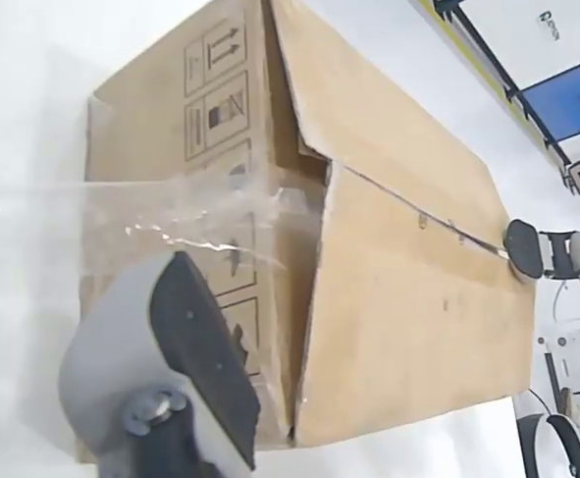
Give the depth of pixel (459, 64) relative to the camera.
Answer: Somewhere near 2967 millimeters.
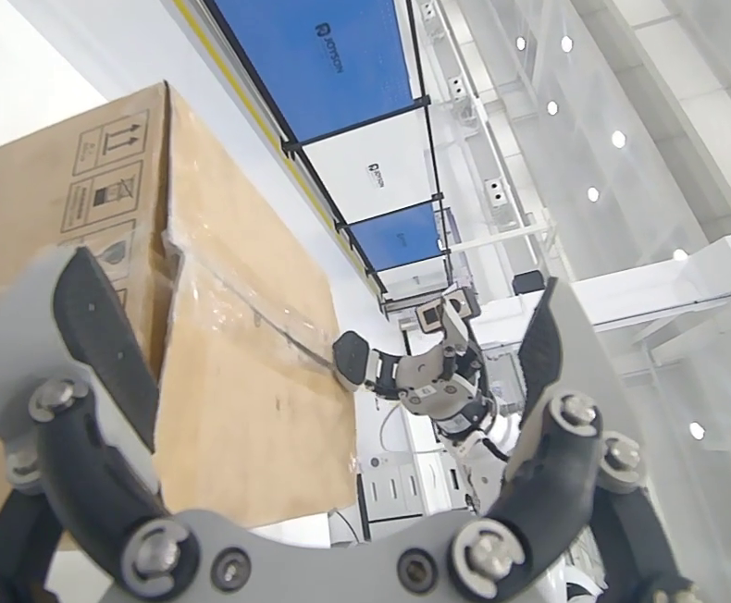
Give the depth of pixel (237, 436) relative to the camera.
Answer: Somewhere near 243 millimeters.
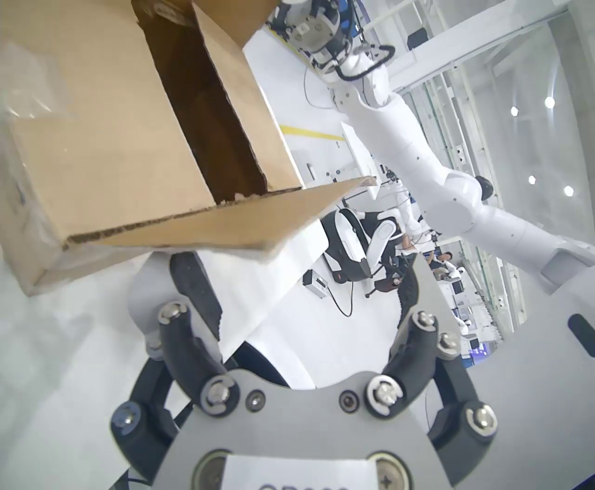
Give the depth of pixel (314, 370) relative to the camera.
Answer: Somewhere near 1515 millimeters.
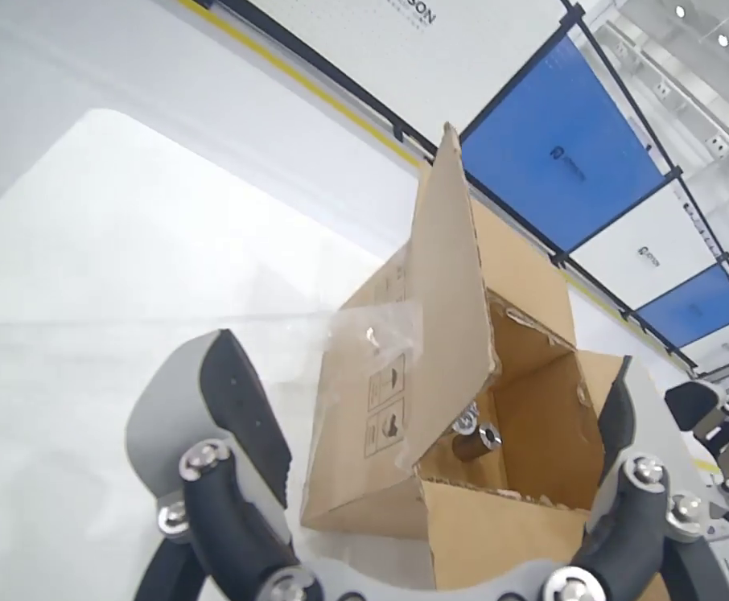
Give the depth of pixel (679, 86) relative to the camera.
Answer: Somewhere near 4666 millimeters.
